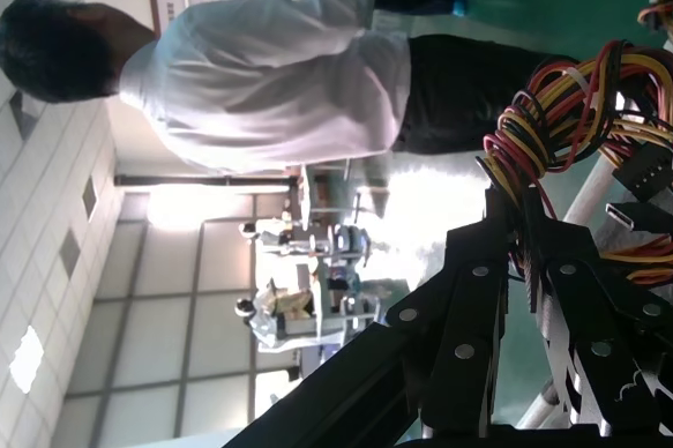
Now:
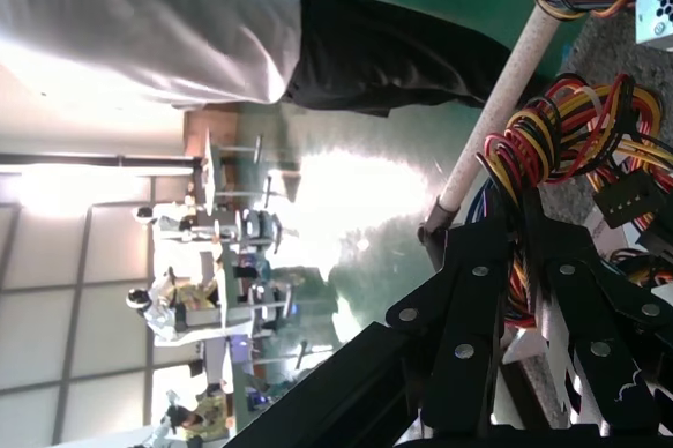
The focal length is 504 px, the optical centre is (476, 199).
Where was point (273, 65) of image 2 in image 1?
[388, 101]
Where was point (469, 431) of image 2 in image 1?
on the gripper
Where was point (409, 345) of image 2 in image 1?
on the gripper
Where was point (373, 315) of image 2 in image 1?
hidden
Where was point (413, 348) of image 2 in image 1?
on the gripper
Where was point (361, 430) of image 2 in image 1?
on the gripper
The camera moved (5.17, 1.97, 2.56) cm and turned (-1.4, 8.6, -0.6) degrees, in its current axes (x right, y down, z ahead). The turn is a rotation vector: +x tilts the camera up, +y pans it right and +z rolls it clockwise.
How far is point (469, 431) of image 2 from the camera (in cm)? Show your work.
Same point in image 1: it moves with the camera, so can't triangulate
Estimated depth: about 7.6 cm
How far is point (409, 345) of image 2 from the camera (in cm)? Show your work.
Same point in image 1: it moves with the camera, so can't triangulate
Estimated depth: about 9.9 cm
